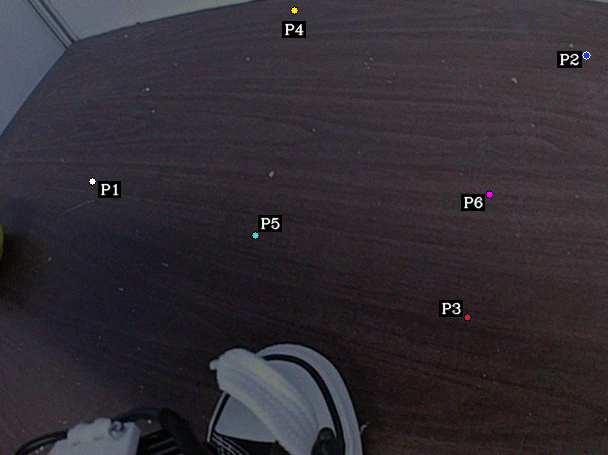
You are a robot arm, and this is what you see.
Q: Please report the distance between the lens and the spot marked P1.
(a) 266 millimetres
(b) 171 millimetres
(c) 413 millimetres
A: (c) 413 millimetres
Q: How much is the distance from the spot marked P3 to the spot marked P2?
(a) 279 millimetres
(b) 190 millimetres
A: (a) 279 millimetres
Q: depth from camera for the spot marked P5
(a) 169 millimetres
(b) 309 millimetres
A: (b) 309 millimetres
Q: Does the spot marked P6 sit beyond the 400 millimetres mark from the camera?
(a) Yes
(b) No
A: (b) No
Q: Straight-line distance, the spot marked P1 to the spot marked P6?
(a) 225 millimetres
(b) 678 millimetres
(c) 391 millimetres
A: (c) 391 millimetres
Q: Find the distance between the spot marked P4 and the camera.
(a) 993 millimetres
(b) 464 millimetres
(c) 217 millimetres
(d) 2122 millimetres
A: (b) 464 millimetres
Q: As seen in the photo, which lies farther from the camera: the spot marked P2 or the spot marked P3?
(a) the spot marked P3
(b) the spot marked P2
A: (b) the spot marked P2
